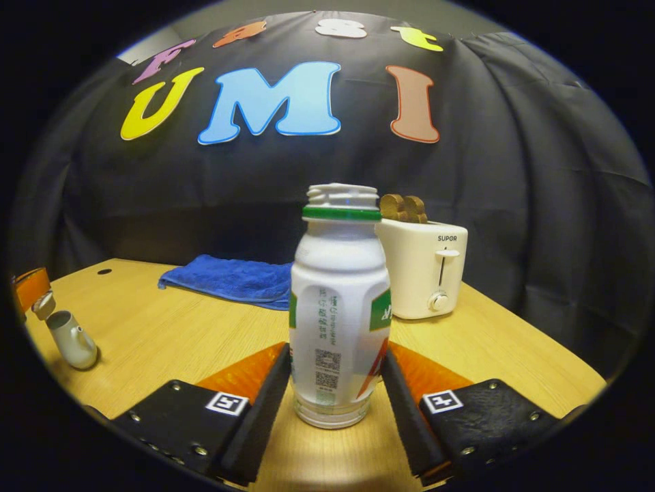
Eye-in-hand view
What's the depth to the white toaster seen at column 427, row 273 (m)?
around 0.286 metres

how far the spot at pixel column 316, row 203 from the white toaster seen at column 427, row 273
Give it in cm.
around 24.8 centimetres

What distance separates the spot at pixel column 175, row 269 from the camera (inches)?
around 16.0 inches

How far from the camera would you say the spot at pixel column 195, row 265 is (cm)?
around 45.2 centimetres

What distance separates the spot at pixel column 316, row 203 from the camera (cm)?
around 9.8 centimetres

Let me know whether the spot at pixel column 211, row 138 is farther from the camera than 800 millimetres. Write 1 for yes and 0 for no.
0

